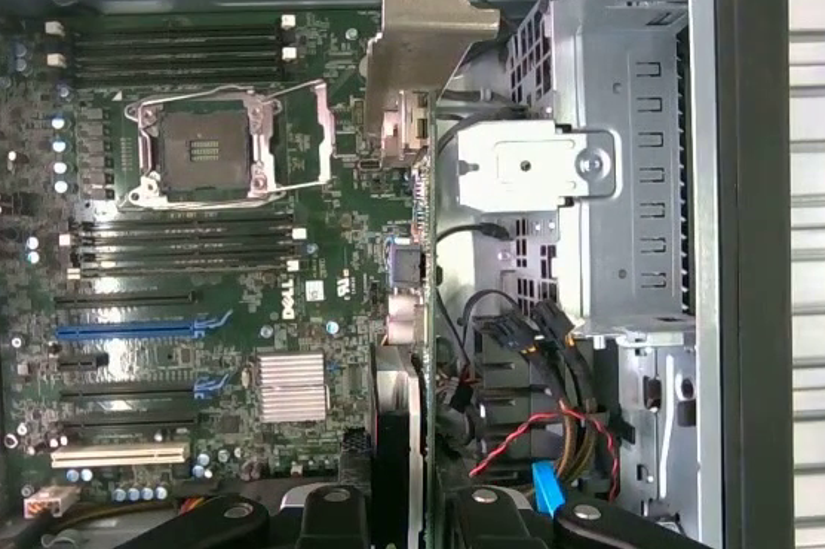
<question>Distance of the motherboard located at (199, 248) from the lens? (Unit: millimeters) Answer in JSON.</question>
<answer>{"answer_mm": 384}</answer>
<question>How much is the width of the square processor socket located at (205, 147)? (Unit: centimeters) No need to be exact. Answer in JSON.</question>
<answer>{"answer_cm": 6}</answer>
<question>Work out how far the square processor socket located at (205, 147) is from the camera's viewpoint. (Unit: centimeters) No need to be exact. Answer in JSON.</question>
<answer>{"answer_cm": 38}</answer>
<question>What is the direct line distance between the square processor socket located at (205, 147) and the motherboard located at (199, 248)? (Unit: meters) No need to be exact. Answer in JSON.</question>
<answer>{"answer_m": 0.07}</answer>
